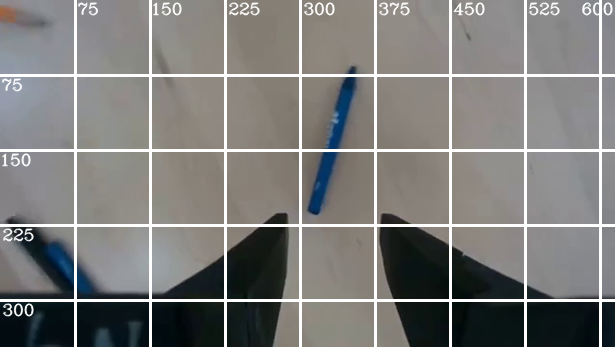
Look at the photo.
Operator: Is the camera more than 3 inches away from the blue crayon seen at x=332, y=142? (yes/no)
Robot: Yes
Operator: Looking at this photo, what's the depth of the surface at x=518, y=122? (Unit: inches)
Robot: Somewhere near 6.6 inches.
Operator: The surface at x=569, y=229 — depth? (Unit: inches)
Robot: I'd say 6.9 inches.
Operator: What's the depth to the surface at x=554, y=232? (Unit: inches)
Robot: The camera is 7.0 inches from the surface at x=554, y=232.
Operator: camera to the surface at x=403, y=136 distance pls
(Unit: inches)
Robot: Estimated at 7.0 inches.
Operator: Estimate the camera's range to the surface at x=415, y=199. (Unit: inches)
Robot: It's 7.3 inches away.
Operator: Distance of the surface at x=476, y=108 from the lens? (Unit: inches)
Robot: Maybe 6.7 inches.
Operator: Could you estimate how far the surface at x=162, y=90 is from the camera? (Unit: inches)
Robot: 7.7 inches from the camera.
